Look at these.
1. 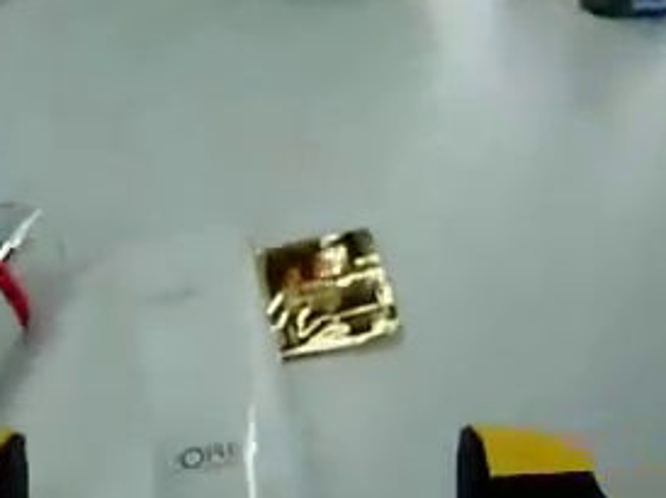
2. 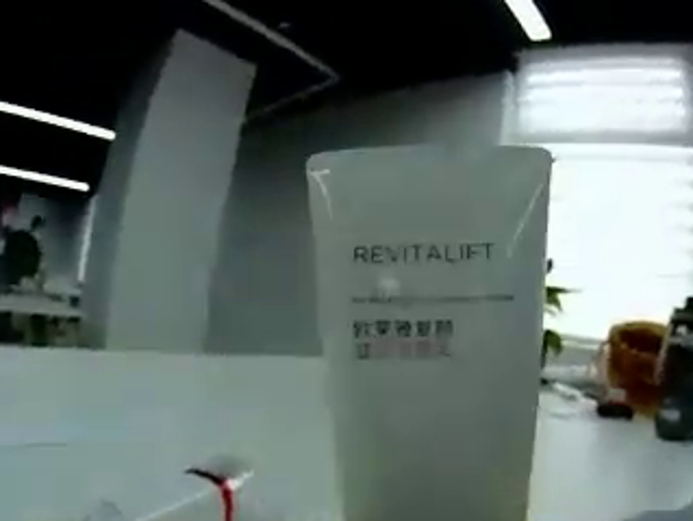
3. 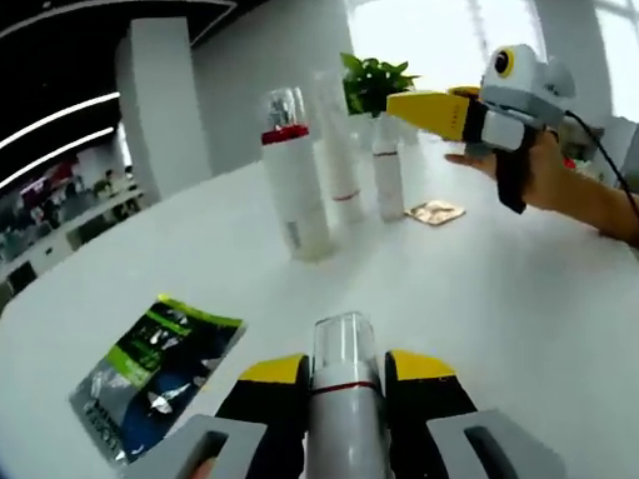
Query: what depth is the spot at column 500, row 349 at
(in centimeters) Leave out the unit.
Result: 12.1
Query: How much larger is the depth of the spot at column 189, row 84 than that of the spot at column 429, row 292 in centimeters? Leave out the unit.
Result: 205.7
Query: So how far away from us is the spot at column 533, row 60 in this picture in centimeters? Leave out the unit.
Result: 12.2
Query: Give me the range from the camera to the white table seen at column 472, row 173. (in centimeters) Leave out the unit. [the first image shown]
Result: 29.0
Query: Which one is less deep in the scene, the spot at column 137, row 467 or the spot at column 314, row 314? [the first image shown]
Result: spot at column 137, row 467
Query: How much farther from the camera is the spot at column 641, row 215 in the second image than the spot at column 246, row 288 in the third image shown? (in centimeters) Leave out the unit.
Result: 171.6
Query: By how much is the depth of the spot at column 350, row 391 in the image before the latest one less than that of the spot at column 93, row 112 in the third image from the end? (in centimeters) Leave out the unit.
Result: 27.3
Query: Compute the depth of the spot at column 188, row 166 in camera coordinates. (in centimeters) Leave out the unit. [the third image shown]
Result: 243.8
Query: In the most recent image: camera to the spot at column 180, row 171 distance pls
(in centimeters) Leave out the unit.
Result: 237.0
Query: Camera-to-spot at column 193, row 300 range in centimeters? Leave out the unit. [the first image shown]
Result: 21.6
